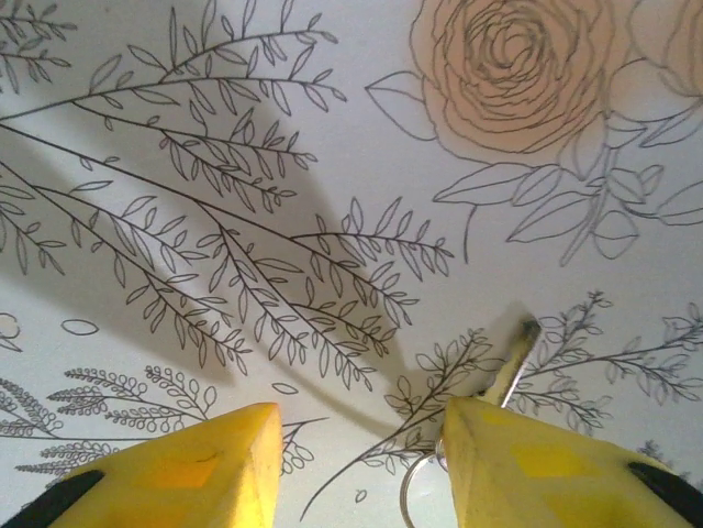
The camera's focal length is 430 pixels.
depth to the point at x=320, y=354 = 0.095 m
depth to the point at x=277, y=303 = 0.092 m
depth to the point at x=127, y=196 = 0.087 m
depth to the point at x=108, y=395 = 0.098 m
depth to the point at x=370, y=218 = 0.087 m
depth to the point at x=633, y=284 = 0.089 m
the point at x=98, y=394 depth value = 0.098 m
